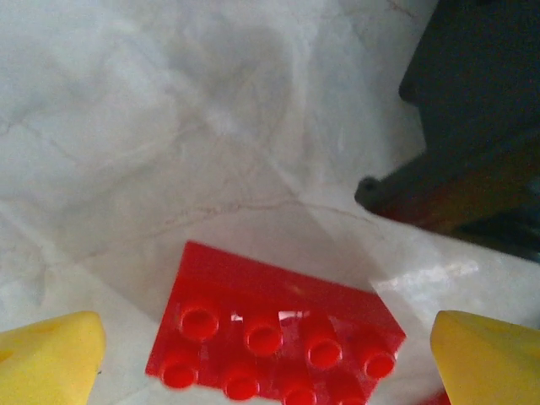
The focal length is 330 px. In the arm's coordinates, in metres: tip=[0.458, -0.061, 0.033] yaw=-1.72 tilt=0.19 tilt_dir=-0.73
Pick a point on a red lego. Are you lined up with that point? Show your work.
Red lego: at (270, 337)
Going straight down, the gripper lands at: (267, 328)
Gap right in the picture: about -0.001 m
Gap up in the picture: about 0.006 m (measured in the arm's xy plane; from this camera angle, the point appears below the landing spot)
Picture right, in the arm's axes = (cos(yaw), sin(yaw)) = (cos(-1.72), sin(-1.72)) = (-0.149, -0.989)
Picture up, in the arm's axes = (-sin(yaw), cos(yaw)) = (0.989, -0.149)
Move = gap right * picture right + gap up * picture up = -0.001 * (-0.149, -0.989) + 0.006 * (0.989, -0.149) = (0.006, 0.000) m
Target = tip + move = (0.458, -0.061) + (0.006, 0.000) = (0.464, -0.061) m
Length of the move = sqrt(0.006^2 + 0.000^2) = 0.006 m
Lined up (within 0.02 m)? 0.006 < 0.02, so yes
